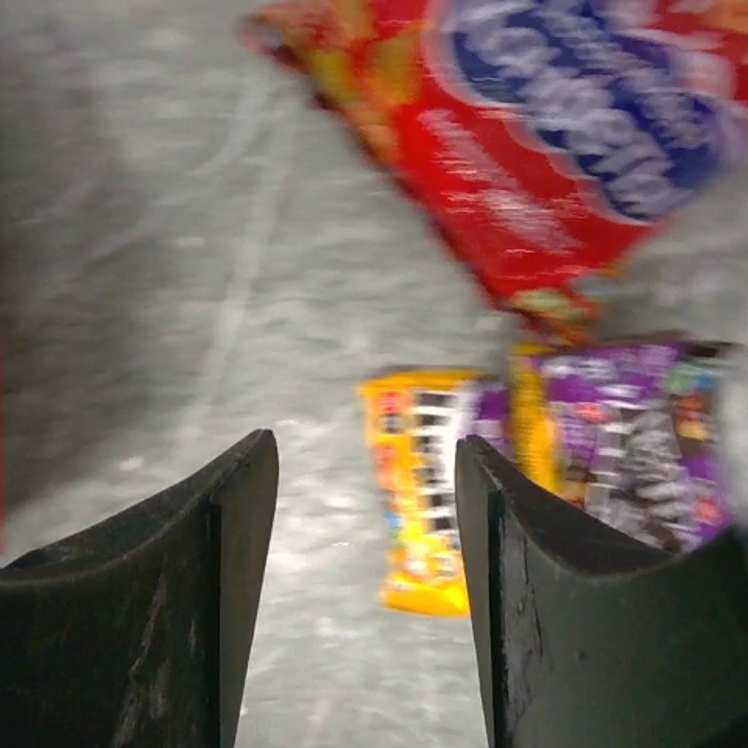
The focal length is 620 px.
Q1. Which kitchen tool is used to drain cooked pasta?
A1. A colander

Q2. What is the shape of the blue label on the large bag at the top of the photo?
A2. The blue label is roughly oval.

Q3. In a straight line, how far is the purple packet at pixel (628, 438) from the fingertips (centimetres)?
A3. 15.1 cm

Q4. Which is closest to the gripper fingers — the yellow packet at pixel (418, 485) or the chip bag at pixel (582, 141)?
A4. The chip bag

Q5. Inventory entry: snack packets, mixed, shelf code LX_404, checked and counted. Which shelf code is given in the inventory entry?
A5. LX_404

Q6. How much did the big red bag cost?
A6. Can't tell from the photo

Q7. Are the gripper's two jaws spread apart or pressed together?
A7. The two jaws are spread apart.

